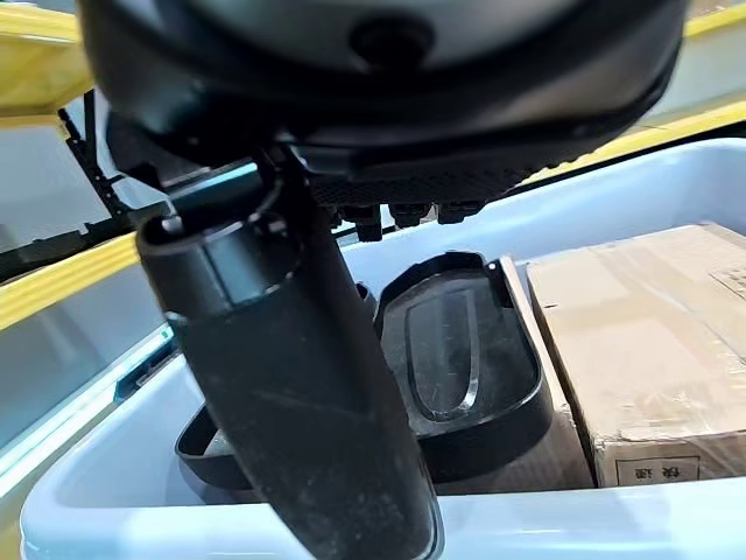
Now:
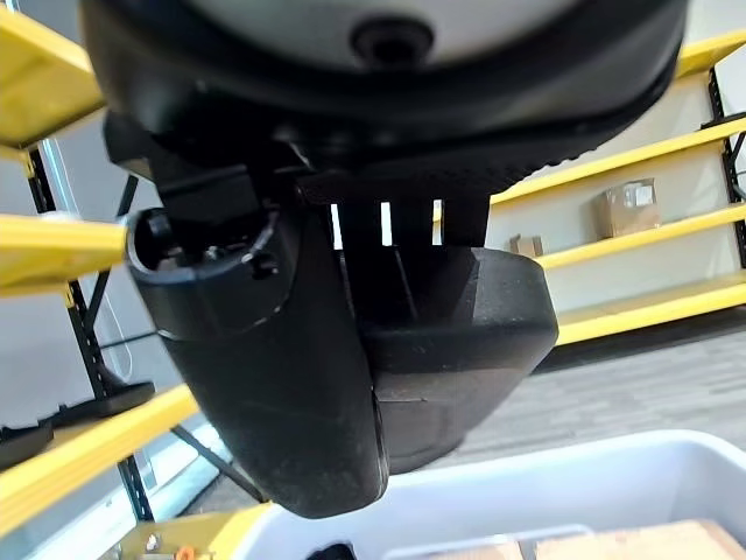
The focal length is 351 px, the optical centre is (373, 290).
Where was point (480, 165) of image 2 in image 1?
on the gripper
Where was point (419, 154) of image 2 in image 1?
on the gripper
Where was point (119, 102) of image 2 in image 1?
on the gripper
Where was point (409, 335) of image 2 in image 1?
moved
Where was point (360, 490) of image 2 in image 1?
on the gripper
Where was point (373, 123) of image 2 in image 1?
on the gripper
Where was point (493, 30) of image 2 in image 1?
on the gripper
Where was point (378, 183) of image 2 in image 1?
on the gripper
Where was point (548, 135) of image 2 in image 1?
on the gripper
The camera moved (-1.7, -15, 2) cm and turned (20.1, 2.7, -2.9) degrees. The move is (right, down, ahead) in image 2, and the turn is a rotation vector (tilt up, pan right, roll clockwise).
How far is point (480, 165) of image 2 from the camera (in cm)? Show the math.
Same point in image 1: it moves with the camera, so can't triangulate
Estimated depth ≈ 6.2 cm
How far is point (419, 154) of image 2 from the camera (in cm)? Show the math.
Same point in image 1: it moves with the camera, so can't triangulate
Estimated depth ≈ 5.8 cm
